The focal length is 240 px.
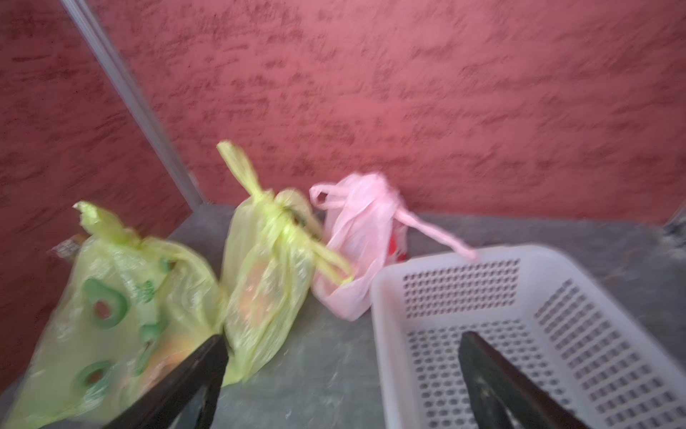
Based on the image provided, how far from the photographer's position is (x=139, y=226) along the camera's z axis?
0.676 meters

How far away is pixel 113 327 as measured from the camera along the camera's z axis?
1.102ft

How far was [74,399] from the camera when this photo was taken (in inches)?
11.99

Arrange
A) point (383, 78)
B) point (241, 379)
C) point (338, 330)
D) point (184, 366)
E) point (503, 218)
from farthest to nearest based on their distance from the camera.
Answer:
point (503, 218) > point (383, 78) > point (338, 330) > point (241, 379) > point (184, 366)

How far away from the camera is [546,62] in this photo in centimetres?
37.6

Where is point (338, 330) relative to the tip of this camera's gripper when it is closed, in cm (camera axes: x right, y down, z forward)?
(-0.1, 13.9, 31.3)

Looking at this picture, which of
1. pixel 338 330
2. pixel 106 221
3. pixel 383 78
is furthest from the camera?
pixel 383 78

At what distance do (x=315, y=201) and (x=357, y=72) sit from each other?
245mm

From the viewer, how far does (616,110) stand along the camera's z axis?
1.271 ft

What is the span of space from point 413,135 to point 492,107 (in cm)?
14.1

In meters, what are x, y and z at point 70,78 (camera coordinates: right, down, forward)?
(-0.595, -0.270, 0.530)

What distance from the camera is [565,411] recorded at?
61 millimetres

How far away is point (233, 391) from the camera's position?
0.365 metres

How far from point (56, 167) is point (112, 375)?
0.461 metres

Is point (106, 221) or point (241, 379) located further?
point (241, 379)

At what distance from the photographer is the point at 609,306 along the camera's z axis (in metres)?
0.266

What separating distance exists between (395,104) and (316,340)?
1.405 feet

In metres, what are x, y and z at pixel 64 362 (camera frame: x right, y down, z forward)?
(-0.343, 0.178, 0.300)

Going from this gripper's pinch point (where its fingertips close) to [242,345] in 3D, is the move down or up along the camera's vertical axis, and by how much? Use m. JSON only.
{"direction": "down", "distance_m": 0.130}

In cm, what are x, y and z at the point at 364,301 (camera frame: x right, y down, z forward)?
(3.9, 12.8, 36.3)

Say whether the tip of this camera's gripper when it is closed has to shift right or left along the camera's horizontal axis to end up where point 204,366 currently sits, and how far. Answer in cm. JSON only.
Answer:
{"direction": "left", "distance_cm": 4.4}

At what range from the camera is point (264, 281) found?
34.5 centimetres

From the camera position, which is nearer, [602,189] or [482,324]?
[482,324]

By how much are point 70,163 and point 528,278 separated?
3.006ft

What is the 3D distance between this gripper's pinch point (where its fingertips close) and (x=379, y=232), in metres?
0.277

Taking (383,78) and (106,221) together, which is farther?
(383,78)
